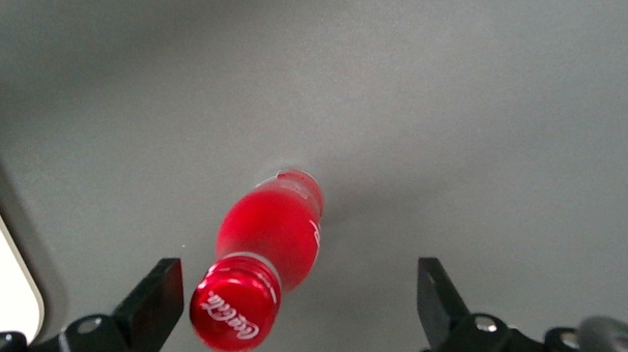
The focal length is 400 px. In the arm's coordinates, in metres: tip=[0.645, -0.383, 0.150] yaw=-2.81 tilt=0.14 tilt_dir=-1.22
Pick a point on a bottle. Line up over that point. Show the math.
Bottle: at (268, 238)
Spot straight below the gripper: (296, 259)
Gap right in the picture ≈ -0.011 m
Gap up in the picture ≈ 0.009 m
Picture right, in the arm's axes = (cos(yaw), sin(yaw)) = (cos(-2.81), sin(-2.81)) = (-0.946, -0.326)
Picture up, in the arm's axes = (-sin(yaw), cos(yaw)) = (0.326, -0.946)
Move = gap right × picture right + gap up × picture up = -0.011 × (-0.946, -0.326) + 0.009 × (0.326, -0.946) = (0.013, -0.005) m
New position = tip + move = (0.645, -0.383) + (0.013, -0.005) = (0.658, -0.388) m
Length of the move = √(0.013² + (-0.005)²) = 0.014 m
Lined up to begin with (within 0.02 m)? 0.014 < 0.02, so yes
